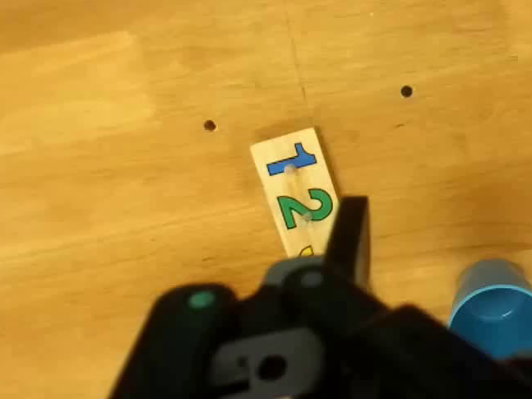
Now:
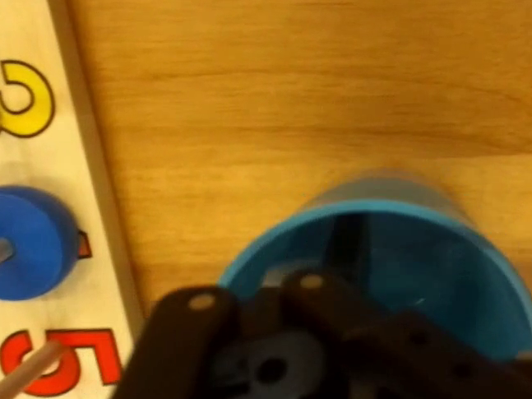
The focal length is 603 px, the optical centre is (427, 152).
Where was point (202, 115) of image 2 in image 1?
[403, 250]
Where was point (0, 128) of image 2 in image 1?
hidden
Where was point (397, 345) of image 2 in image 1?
on the gripper
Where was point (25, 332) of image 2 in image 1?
hidden
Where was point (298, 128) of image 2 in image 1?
[443, 250]
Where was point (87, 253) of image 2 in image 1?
hidden
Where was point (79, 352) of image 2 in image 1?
hidden
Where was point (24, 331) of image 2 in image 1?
hidden
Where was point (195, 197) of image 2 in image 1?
[403, 283]
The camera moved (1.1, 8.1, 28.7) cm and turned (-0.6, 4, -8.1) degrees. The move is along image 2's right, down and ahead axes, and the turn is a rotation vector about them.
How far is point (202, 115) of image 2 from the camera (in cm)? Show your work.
In image 1: (403, 250)
Lens distortion: small
Without the rotation = (403, 250) rotated by (0.6, -4, 8.1) degrees = (348, 237)
Parallax in x = 348 - 202 = 146 px
Pixels from centre = 348 - 427 = -79 px
Depth = (focal length · move right - pixels from centre · move ahead) / parallax = (603 · 1.1 - (-79) · 28.7) / 146 = (663.3 - (-2267.3)) / 146 = 2930.6 / 146 = 20.1 cm
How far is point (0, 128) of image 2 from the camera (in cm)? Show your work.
In image 1: hidden, so can't triangulate
Depth ≈ 19.4 cm
